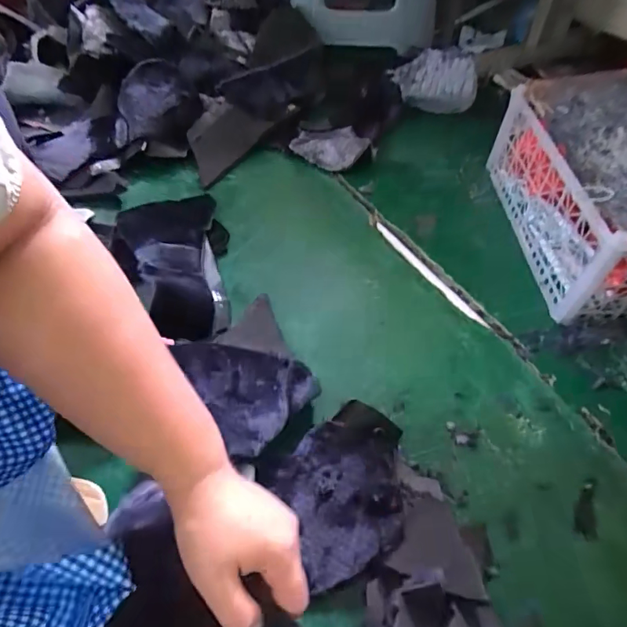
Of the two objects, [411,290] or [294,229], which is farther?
[294,229]

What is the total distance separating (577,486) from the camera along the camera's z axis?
1.760 feet

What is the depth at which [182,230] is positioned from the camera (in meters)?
0.813

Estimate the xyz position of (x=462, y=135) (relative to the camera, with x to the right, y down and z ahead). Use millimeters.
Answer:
(334, -399, 991)

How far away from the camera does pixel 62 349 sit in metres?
0.268

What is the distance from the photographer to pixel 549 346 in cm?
66.8

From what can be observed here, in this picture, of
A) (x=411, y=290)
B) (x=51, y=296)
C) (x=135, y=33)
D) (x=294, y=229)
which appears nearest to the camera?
(x=51, y=296)

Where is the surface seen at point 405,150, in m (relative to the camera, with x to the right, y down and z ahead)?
(0.210, -0.373, 1.010)

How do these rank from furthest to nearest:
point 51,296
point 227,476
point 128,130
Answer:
point 128,130 > point 227,476 > point 51,296

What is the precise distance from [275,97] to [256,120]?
0.253 ft

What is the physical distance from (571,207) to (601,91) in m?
0.317

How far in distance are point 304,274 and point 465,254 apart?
0.312 m

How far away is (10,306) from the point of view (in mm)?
257

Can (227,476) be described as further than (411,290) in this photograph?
No

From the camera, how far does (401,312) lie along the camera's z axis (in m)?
0.710

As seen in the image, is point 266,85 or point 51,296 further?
point 266,85

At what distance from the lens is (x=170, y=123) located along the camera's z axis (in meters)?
0.969

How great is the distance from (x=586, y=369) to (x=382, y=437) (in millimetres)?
343

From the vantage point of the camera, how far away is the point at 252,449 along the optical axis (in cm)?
47.5

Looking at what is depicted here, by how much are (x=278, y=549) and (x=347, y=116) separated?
1095 mm

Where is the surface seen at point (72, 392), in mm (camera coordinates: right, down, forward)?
(-153, 50, 280)

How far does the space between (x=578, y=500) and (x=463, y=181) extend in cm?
66.5

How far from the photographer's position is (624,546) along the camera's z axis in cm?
49.8
